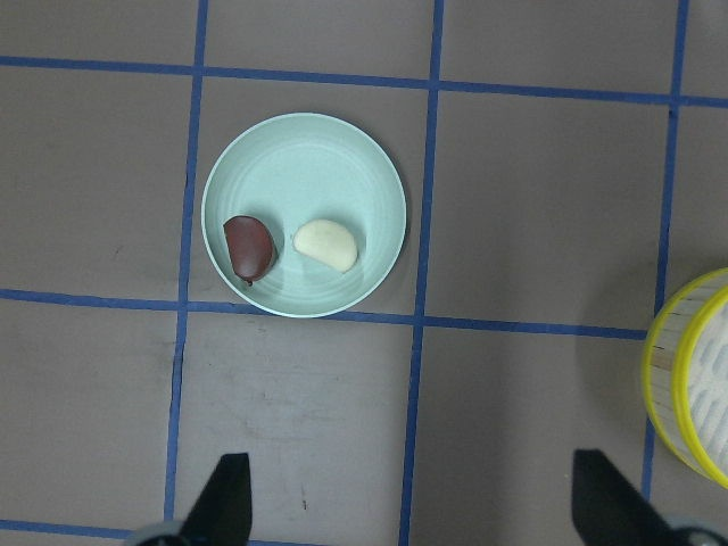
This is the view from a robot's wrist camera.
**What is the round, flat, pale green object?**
A plate.

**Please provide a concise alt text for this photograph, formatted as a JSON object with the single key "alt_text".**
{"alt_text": "Overhead view of a pale plate holding a dark reddish-brown item and a cream-white item, on a surface marked with a grid of blue lines, with a yellow-rimmed container at the right edge."}

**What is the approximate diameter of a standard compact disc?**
About 12 centimetres.

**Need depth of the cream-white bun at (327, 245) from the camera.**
~19.7 inches

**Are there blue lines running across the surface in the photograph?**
Yes, there are.

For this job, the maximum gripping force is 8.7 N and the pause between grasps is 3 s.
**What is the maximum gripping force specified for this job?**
The maximum gripping force specified is 8.7 N.

